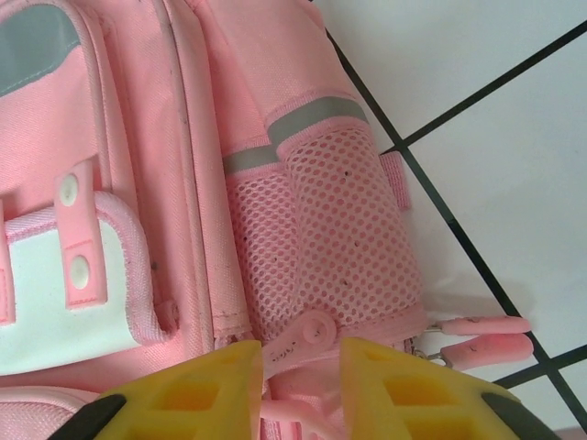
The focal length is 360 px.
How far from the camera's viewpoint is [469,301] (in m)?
0.140

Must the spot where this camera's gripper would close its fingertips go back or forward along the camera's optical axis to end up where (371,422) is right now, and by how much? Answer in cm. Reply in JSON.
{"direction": "back", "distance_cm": 3.5}

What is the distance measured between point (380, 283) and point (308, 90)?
0.075m

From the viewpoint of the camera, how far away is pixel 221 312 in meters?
0.128

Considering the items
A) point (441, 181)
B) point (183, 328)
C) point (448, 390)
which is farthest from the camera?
point (441, 181)

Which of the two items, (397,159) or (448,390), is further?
(397,159)

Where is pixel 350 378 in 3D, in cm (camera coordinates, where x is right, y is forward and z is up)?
(1.2, 7.7, -3.3)

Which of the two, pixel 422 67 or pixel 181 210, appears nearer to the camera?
pixel 181 210

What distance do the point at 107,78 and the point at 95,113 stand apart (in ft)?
0.050

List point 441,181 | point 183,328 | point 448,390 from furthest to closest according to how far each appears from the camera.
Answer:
point 441,181
point 183,328
point 448,390

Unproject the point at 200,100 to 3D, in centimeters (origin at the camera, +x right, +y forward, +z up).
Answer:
(-3.7, 14.2, 4.9)

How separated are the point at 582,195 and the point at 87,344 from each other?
0.193 m

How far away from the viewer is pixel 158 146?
0.146 meters

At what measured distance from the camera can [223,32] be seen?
0.149 metres

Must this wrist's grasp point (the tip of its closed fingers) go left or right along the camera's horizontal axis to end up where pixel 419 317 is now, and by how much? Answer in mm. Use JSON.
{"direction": "right", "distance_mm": 39}

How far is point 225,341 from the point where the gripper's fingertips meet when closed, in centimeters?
4.2

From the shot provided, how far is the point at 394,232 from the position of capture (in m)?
0.126

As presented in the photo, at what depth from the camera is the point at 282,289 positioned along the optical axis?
0.431 ft

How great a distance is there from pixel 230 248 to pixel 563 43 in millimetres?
151

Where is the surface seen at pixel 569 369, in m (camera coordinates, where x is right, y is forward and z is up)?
(0.095, 0.123, -0.050)

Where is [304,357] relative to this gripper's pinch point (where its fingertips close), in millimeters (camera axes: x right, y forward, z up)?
(2, 27, -10)

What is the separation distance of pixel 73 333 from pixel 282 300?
0.086m

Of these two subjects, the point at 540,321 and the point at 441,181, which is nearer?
the point at 540,321

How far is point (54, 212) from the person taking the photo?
0.153m

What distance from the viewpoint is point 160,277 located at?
135 mm

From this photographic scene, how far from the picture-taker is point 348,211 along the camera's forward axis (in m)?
0.126

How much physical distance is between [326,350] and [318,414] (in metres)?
0.027
